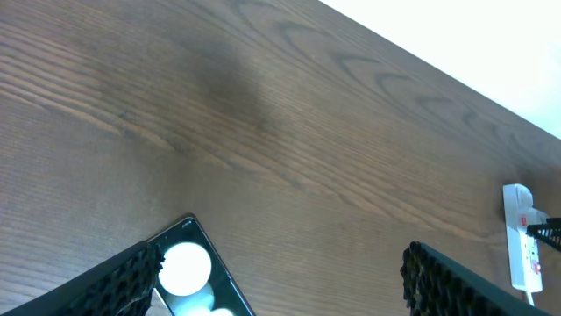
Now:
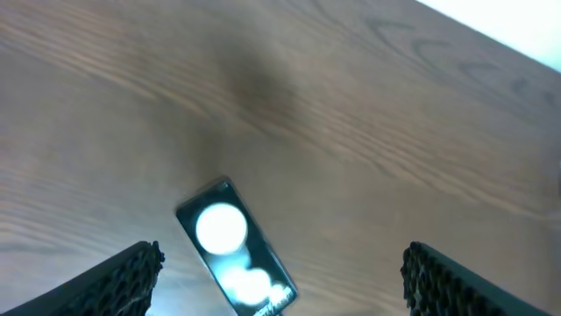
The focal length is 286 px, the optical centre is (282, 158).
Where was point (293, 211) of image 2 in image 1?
[258, 246]
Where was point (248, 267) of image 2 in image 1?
[212, 307]
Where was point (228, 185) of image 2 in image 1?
[193, 223]
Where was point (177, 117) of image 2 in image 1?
[140, 151]
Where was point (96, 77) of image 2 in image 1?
[51, 109]
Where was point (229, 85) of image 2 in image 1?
[195, 118]
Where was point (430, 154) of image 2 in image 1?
[391, 185]
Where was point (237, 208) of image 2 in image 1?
[201, 246]
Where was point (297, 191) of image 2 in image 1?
[263, 225]
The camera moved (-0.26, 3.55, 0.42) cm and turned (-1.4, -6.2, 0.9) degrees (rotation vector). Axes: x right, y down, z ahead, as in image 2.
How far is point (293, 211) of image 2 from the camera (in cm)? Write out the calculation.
Same point in image 1: (258, 246)
Lens distortion: small
With the camera's turn undone = (258, 246) rotated by (1.4, 6.2, -0.9) degrees = (290, 238)
Parallax in y = 238 - 211 = 27 px
Pixels from centre = 238 - 158 = 80 px
Depth = (focal length × move down - pixels from centre × move ahead) / parallax = (286 × 3.55 - 80 × 0.42) / 27 = (1015.3 - 33.6) / 27 = 981.7 / 27 = 36.4 cm
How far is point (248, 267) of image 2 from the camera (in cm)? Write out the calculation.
Same point in image 1: (212, 307)
Lens distortion: small
With the camera's turn undone = (212, 307) rotated by (1.4, 6.2, -0.9) degrees = (247, 296)
Parallax in y = 296 - 267 = 29 px
Pixels from centre = 296 - 158 = 138 px
Depth = (focal length × move down - pixels from centre × move ahead) / parallax = (286 × 3.55 - 138 × 0.42) / 29 = (1015.3 - 57.96) / 29 = 957.34 / 29 = 33.0 cm
